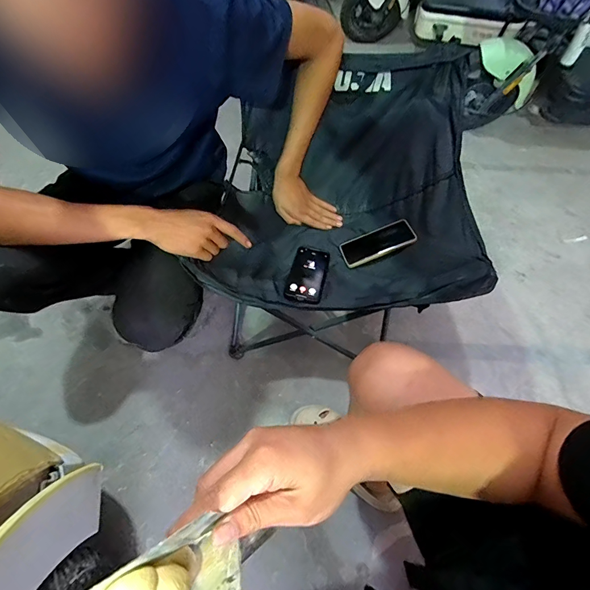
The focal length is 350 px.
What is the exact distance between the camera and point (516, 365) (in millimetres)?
957

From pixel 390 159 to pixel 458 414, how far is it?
2.019 ft

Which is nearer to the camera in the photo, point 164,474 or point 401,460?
point 401,460

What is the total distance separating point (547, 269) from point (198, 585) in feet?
4.223

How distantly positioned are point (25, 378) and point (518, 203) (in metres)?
1.650

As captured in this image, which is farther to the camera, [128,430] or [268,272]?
[128,430]

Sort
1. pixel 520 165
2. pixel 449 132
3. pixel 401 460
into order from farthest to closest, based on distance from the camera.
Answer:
pixel 520 165 > pixel 449 132 > pixel 401 460

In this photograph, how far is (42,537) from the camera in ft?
1.338

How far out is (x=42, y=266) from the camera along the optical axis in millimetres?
561

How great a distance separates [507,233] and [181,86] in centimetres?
109.2

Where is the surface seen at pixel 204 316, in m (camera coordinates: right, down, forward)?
(-0.259, 0.062, 1.002)

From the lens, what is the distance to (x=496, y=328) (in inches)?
40.34

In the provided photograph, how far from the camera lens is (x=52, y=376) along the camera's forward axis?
0.906m

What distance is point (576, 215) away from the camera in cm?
129.3

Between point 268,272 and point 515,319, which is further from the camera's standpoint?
point 515,319

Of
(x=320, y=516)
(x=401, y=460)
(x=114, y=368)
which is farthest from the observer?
(x=114, y=368)

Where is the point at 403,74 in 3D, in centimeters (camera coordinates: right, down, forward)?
(21.5, -43.6, 69.3)

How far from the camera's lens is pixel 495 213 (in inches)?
49.34

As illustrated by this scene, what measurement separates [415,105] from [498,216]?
0.717 m

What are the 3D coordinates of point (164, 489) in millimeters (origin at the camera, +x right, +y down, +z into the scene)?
(-287, 427, 772)

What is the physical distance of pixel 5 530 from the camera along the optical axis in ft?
1.081

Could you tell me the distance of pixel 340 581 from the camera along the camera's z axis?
68.7 cm

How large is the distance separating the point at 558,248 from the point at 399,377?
3.645 ft
